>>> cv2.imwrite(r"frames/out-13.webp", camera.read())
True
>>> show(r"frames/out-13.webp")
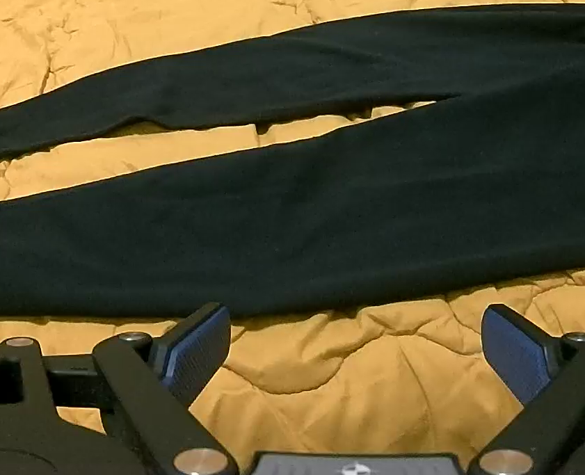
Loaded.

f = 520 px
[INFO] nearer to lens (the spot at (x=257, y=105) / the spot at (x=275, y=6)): The spot at (x=257, y=105).
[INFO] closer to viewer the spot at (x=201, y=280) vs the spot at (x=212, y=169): The spot at (x=201, y=280).
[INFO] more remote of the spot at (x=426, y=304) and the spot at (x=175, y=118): The spot at (x=175, y=118).
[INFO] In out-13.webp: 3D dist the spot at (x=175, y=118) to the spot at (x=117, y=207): 13.9 cm.
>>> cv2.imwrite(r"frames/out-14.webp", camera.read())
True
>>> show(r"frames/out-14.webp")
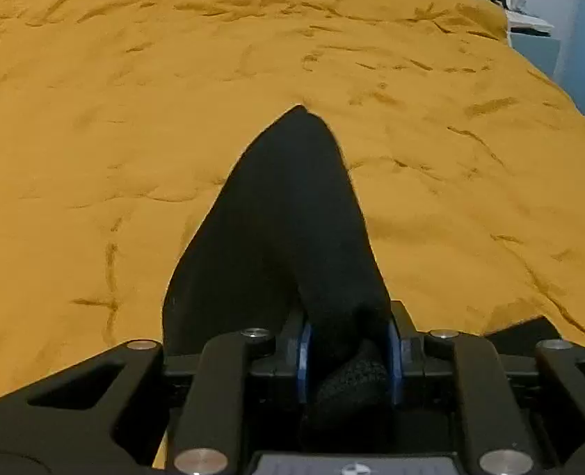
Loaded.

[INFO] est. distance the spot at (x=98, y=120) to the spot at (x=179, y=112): 11.1 cm.
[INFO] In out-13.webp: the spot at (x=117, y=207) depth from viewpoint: 38.5 cm.
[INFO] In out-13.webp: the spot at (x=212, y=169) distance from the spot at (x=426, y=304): 20.5 cm.
